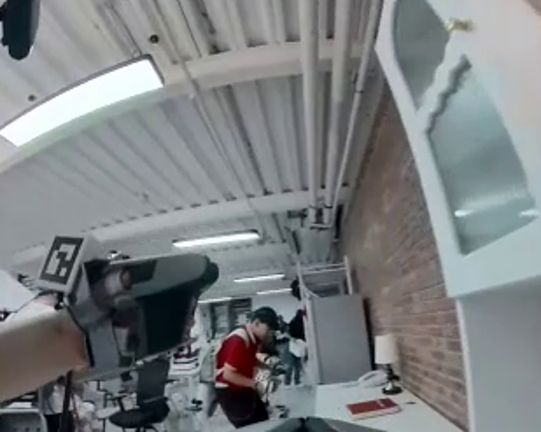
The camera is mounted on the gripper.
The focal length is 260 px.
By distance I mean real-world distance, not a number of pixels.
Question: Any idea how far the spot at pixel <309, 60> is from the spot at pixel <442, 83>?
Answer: roughly 1.14m

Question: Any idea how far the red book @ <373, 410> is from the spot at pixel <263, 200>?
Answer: roughly 2.82m

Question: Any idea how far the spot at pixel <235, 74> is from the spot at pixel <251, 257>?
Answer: roughly 3.68m

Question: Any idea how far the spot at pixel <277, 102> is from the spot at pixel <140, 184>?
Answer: roughly 1.80m

